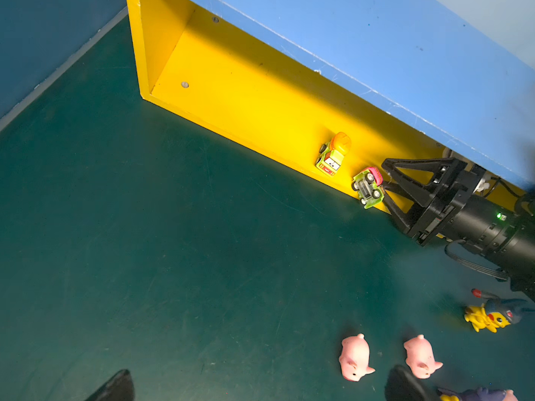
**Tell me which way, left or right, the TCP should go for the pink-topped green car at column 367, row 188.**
right

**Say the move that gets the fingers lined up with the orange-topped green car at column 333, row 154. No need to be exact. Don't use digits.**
right four inches / up one inch

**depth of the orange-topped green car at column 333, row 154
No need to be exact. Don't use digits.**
thirteen inches

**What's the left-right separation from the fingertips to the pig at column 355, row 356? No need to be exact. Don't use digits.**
right four inches

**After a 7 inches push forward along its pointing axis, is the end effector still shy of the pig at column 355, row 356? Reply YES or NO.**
NO

